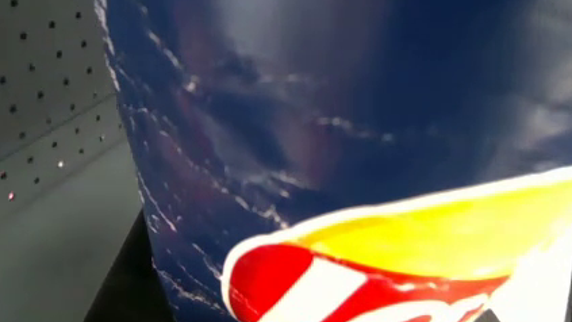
From where this photo was taken, how far away is point (30, 213)?
(A) 348 mm
(B) 83 mm
(C) 170 mm
(D) 711 mm
(A)
Point (57, 62) or point (77, 145), farther from camera?
(A) point (77, 145)
(B) point (57, 62)
(A)
Is point (57, 98) in excess of 100 mm from the lens?
(A) Yes
(B) No
(A)
What's the distance from my viewpoint to point (53, 207)?
(A) 209 mm
(B) 356 mm
(B)
Please report the distance between the lens and point (75, 253).
(A) 211 mm
(B) 89 mm
(C) 326 mm
(D) 137 mm
(C)
How far back from the lens is point (75, 138)?
(A) 240 mm
(B) 153 mm
(C) 375 mm
(D) 587 mm
(C)
How far do you reckon point (75, 138) is from point (57, 98)?
(A) 19 mm
(B) 46 mm
(C) 30 mm
(B)
